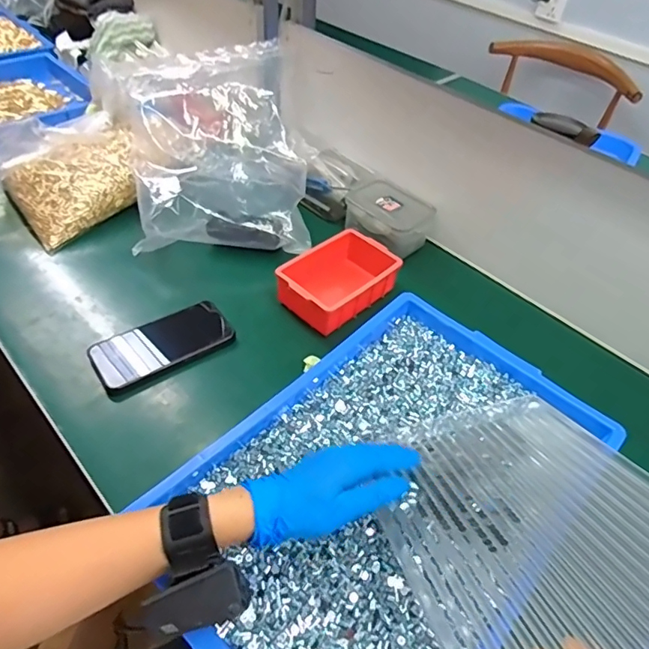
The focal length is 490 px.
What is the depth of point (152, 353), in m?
0.592
